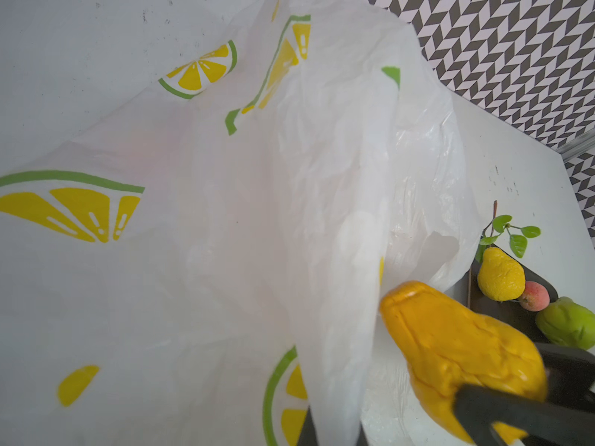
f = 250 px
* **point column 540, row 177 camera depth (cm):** 53.6
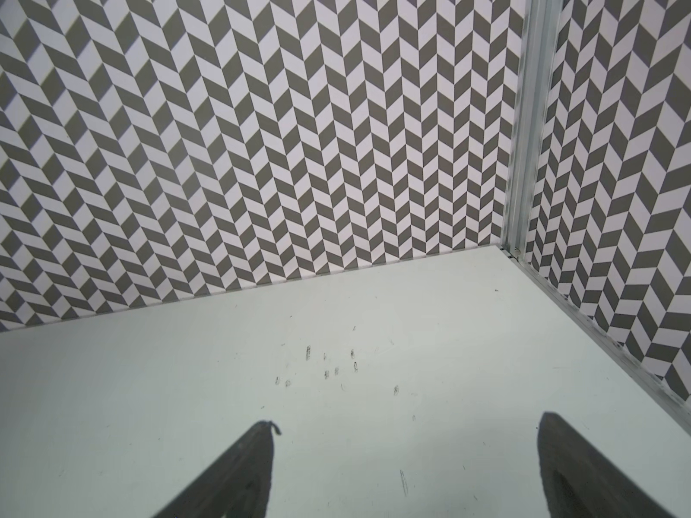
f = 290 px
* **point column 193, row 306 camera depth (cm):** 42.0
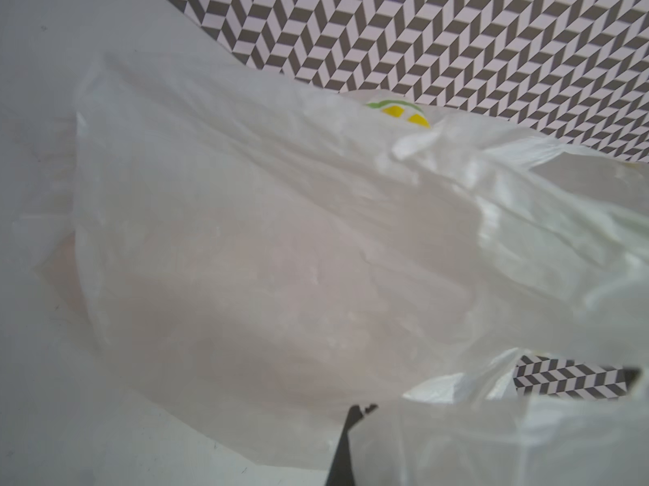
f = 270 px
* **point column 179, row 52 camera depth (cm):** 41.3
